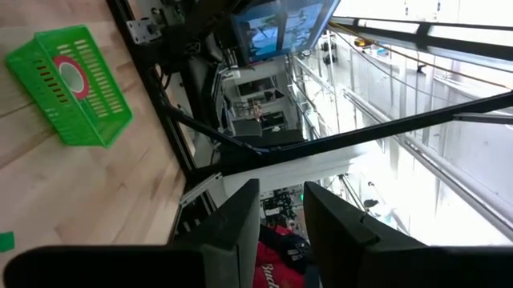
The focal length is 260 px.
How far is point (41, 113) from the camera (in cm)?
36.7
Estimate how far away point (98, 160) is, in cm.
47.3
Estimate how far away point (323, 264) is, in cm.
8.2
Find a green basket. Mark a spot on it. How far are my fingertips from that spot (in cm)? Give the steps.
Where the fingertips would meet: pixel (282, 191), depth ≈ 11.0 cm
Green basket: pixel (72, 115), depth ≈ 36.2 cm
Ahead = object depth - fingertip depth = 36.2 - 11.0 = 25.2 cm
Right of the fingertips ≈ -27.3 cm
Down from the fingertips ≈ -6.2 cm
Total distance = sqrt(ahead^2 + right^2 + down^2) = sqrt(25.2^2 + (-27.3)^2 + (-6.2)^2) = 37.7 cm
